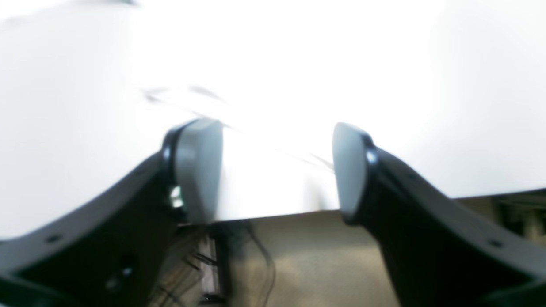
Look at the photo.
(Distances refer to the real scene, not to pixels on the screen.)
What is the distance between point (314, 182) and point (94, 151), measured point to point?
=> Roughly 15.8 cm.
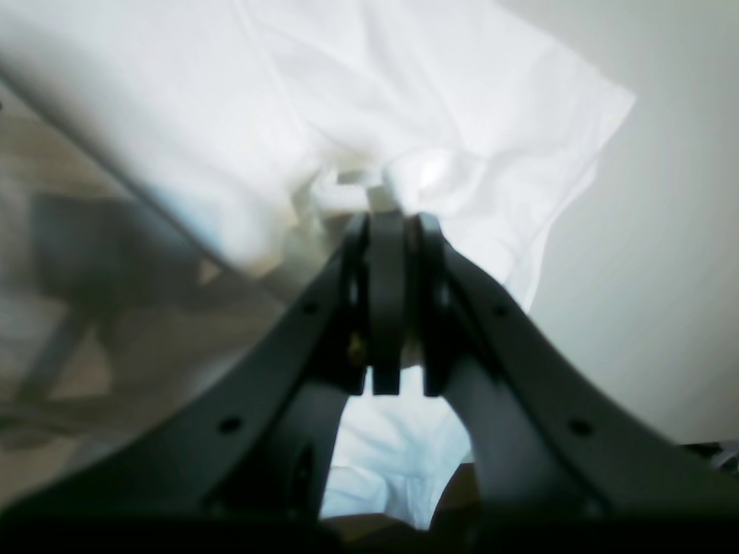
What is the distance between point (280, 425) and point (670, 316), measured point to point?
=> Roughly 36.7 cm.
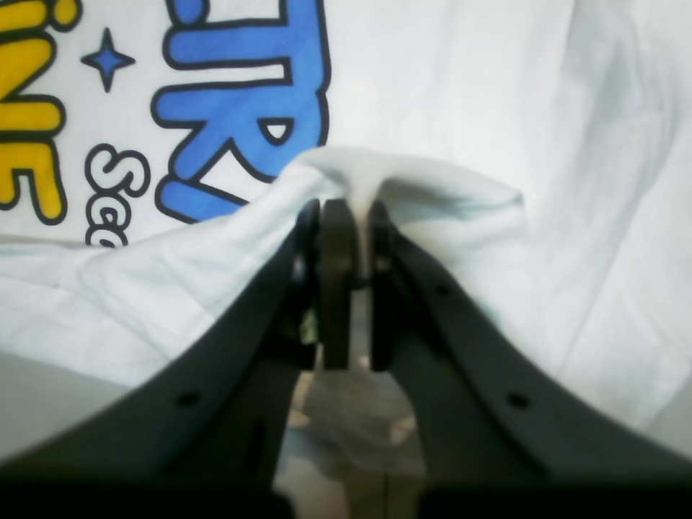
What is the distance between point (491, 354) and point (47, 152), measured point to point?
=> Roughly 23.3 cm.
